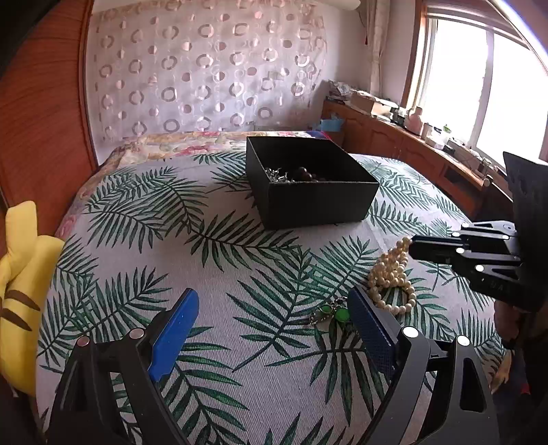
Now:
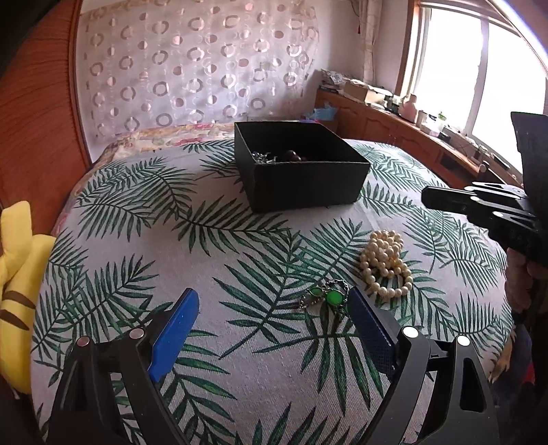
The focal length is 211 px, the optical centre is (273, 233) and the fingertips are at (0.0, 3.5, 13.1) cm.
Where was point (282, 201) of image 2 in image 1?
[293, 218]
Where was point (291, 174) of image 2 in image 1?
[304, 193]
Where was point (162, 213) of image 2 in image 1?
[174, 225]
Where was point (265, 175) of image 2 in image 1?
[279, 194]
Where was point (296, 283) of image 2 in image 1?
[306, 300]
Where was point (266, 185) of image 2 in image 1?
[279, 203]
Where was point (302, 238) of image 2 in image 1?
[312, 256]
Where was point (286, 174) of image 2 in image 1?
[299, 193]
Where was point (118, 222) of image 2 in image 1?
[129, 232]
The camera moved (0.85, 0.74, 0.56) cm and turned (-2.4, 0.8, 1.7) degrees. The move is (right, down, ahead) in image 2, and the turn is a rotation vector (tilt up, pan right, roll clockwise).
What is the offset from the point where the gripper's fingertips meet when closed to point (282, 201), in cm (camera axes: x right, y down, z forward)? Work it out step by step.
In image 1: (293, 218)
Lens distortion: small
With the camera's turn undone = (293, 218) rotated by (2.4, -0.8, -1.7) degrees = (290, 209)
Disparity in x = 290 - 282 = 8 px, too small to triangulate
Estimated depth: about 20.6 cm
Right of the camera = (x - centre x) * depth / focal length = (282 - 273) * 20.6 / 211 = 0.9 cm
Down from the camera = (y - centre y) * depth / focal length = (201 - 233) * 20.6 / 211 = -3.1 cm
Offset = (right, down, depth) - fingertips = (0.9, -3.1, 20.6) - (0.0, 3.5, 13.1) = (0.9, -6.6, 7.5) cm
Between the fingers? no
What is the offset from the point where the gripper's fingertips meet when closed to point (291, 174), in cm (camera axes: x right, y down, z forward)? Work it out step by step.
In image 1: (304, 193)
Lens distortion: small
With the camera's turn undone = (304, 193) rotated by (2.4, -0.8, -1.7) degrees = (300, 183)
Disparity in x = 300 - 291 = 9 px, too small to triangulate
Estimated depth: about 18.5 cm
Right of the camera = (x - centre x) * depth / focal length = (291 - 273) * 18.5 / 211 = 1.6 cm
Down from the camera = (y - centre y) * depth / focal length = (174 - 233) * 18.5 / 211 = -5.2 cm
Offset = (right, down, depth) - fingertips = (1.6, -5.2, 18.5) - (0.0, 3.5, 13.1) = (1.6, -8.7, 5.4) cm
Between the fingers? no
